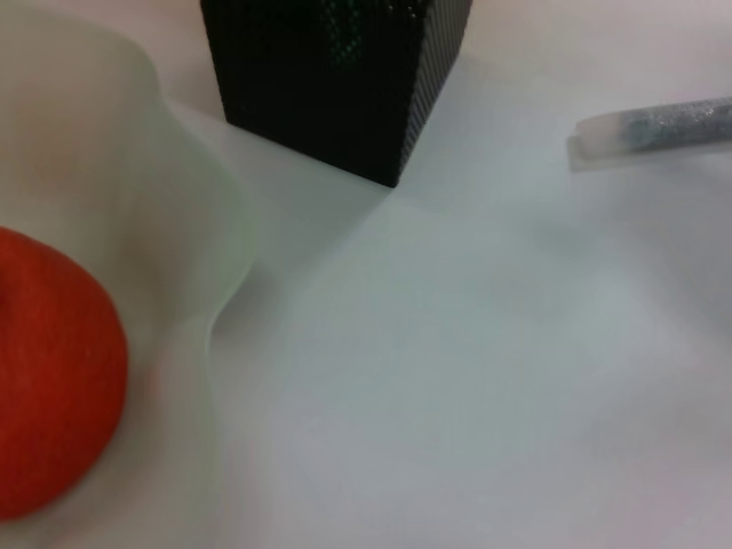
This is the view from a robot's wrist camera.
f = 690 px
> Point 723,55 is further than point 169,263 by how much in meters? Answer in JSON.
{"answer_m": 0.069}
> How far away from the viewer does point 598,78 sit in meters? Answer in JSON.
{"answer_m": 0.281}
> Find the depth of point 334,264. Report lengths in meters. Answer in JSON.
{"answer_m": 0.244}
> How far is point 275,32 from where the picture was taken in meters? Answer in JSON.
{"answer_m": 0.210}
